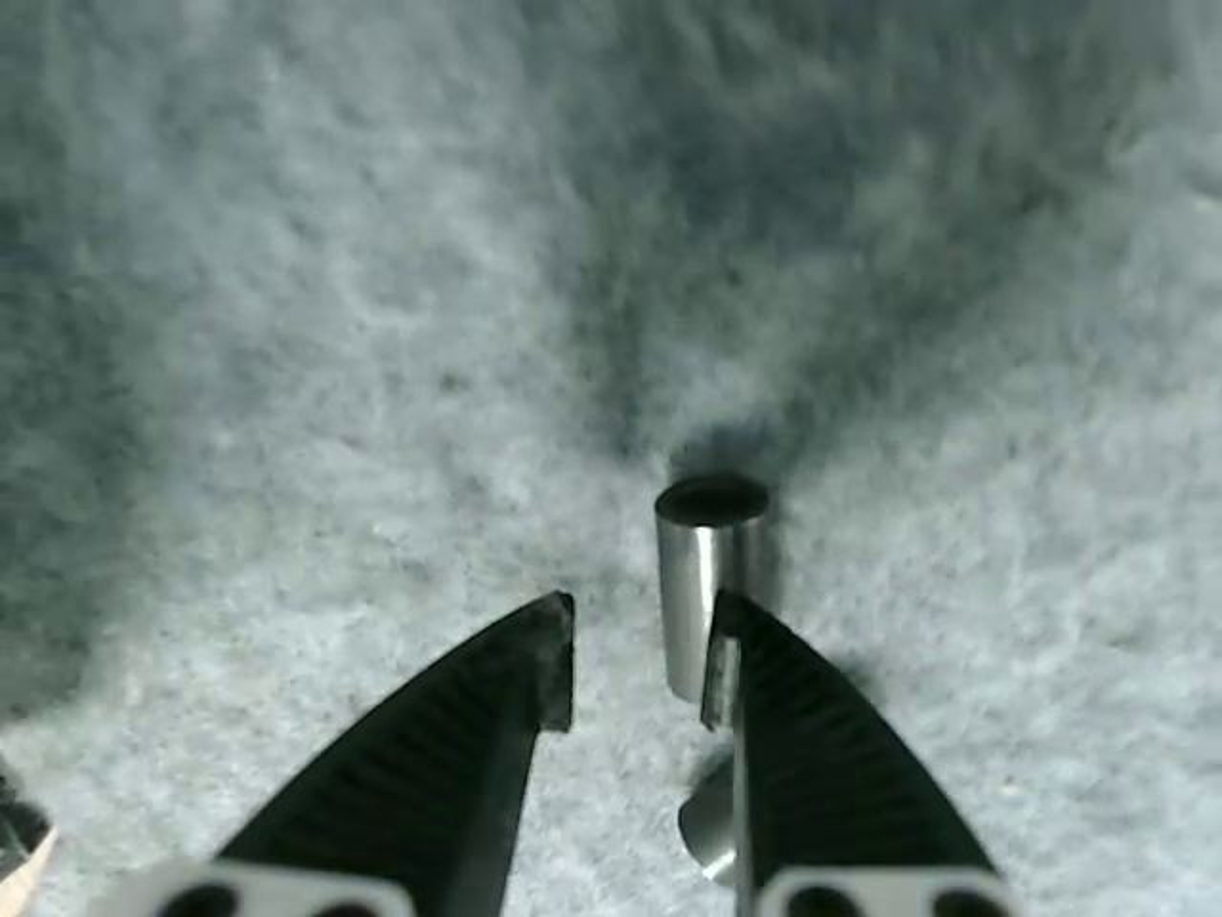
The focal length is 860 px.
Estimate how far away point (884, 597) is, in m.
0.150
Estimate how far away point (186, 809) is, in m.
0.158
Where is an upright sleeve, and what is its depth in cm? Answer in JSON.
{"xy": [711, 562], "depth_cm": 13.3}
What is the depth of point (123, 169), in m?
0.117
